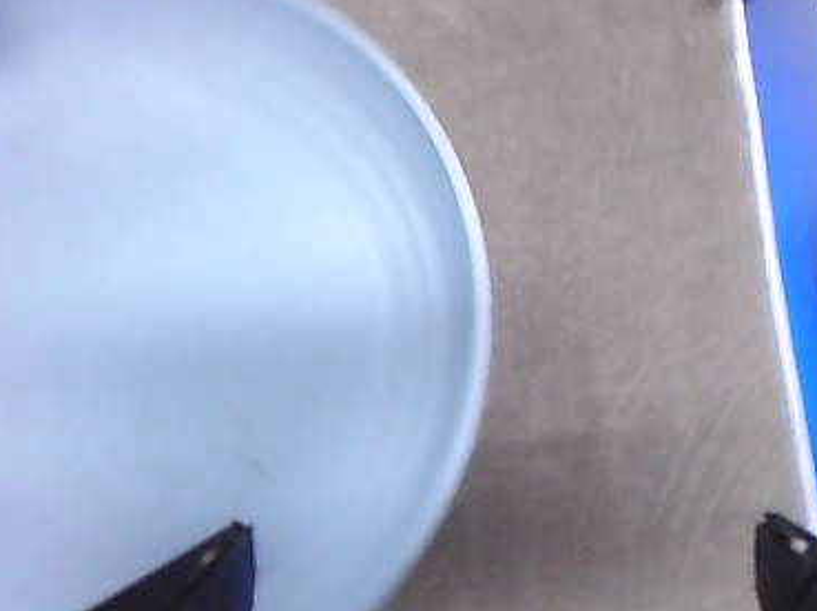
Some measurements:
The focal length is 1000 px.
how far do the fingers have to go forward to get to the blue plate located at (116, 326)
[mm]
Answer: Approximately 149 mm.
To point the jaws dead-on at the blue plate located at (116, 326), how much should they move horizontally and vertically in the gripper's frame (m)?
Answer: Move 0.108 m left and 0.020 m down.
